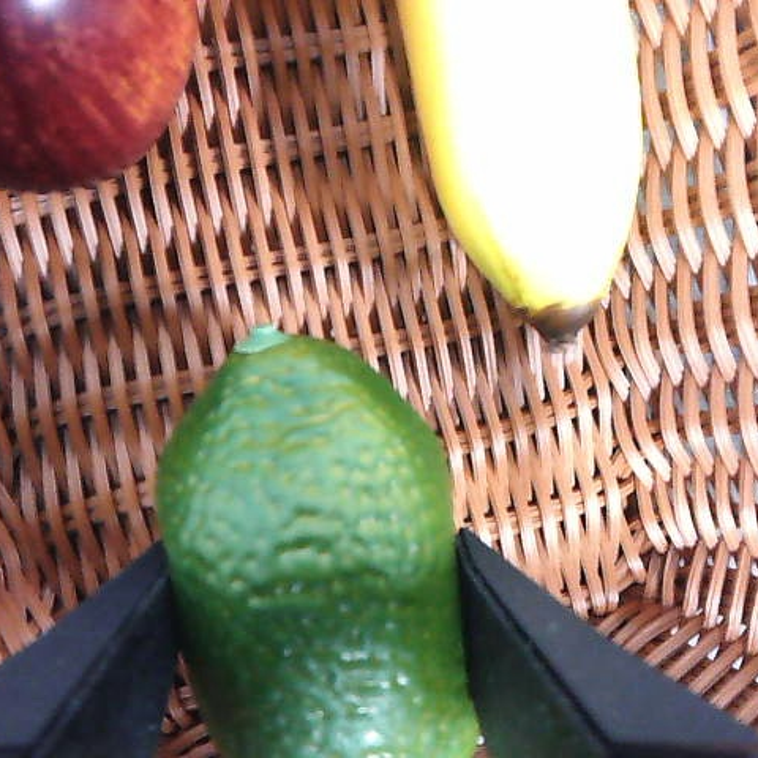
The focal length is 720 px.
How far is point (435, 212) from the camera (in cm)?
16.0
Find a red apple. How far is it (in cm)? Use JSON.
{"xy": [2, 78], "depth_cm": 10.1}
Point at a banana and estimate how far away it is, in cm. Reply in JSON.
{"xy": [523, 142], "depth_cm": 12.2}
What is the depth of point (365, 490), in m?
0.091
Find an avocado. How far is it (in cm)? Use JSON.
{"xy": [315, 551], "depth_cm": 8.8}
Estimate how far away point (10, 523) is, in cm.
14.8
